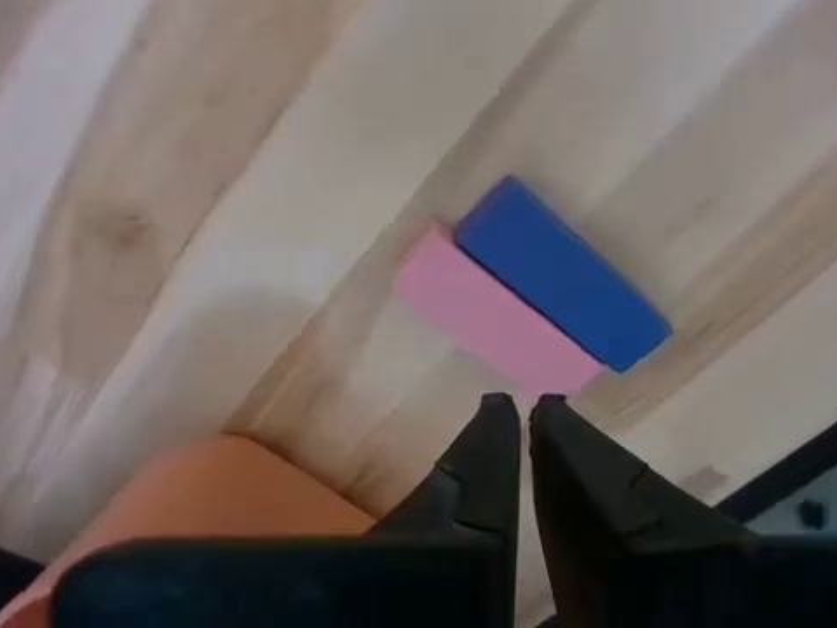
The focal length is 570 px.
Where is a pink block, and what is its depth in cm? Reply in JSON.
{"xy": [443, 285], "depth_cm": 18.0}
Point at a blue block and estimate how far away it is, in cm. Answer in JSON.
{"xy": [513, 236], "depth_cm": 17.3}
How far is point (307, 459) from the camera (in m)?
0.231
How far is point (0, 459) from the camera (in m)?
0.228
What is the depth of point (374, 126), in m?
0.167
